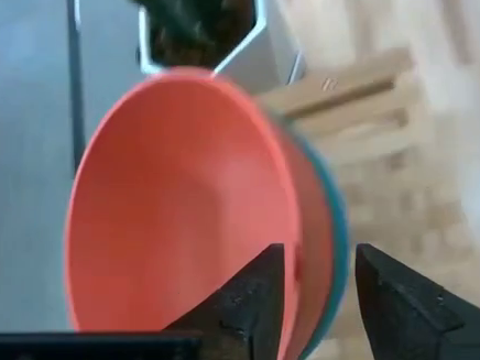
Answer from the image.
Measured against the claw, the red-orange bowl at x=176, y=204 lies left.
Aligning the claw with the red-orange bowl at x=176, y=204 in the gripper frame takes 7.8 cm left and 2.3 cm down.
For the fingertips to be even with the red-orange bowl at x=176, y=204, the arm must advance 10.5 cm.
